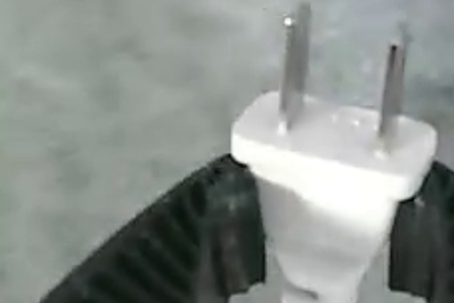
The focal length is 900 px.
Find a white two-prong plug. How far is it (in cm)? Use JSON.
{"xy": [333, 166], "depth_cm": 12.3}
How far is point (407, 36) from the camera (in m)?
0.140
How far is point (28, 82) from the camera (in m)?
0.160
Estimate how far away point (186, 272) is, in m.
0.106
